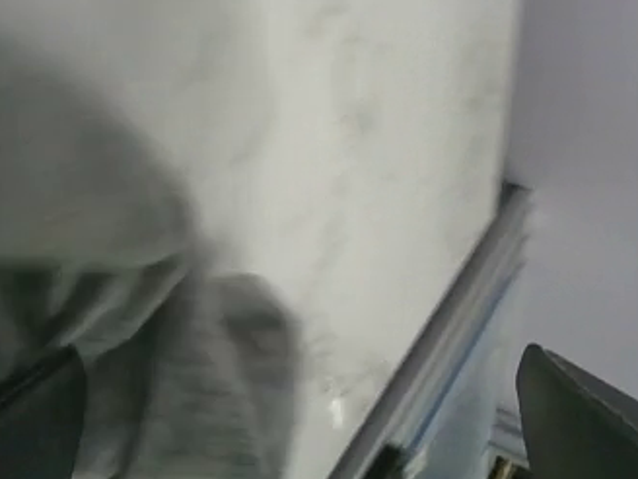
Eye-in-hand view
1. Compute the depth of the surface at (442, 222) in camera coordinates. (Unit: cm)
Roughly 36.2 cm.
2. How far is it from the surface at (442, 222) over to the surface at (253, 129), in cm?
Roughly 18.6 cm.
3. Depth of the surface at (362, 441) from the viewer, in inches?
Roughly 14.7 in.
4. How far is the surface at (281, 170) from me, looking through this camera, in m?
Roughly 0.212 m.
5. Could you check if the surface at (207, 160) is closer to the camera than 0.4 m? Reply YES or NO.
YES.
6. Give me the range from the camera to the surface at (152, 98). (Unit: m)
Roughly 0.156 m.
